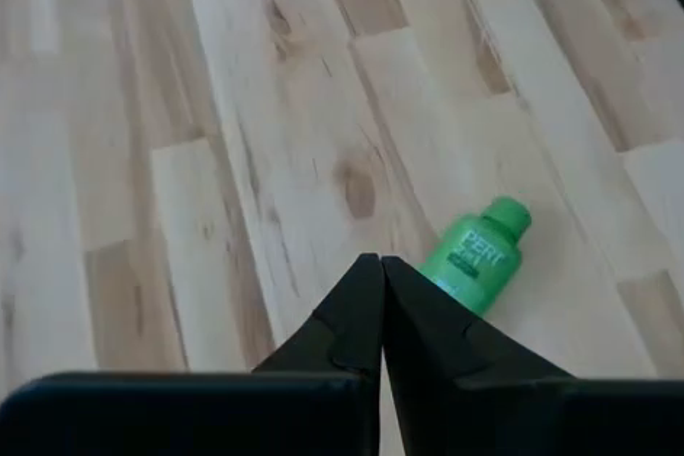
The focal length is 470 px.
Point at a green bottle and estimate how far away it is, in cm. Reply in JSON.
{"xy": [472, 263], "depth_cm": 23.3}
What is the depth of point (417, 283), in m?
0.09
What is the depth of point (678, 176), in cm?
27.8
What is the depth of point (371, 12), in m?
0.32
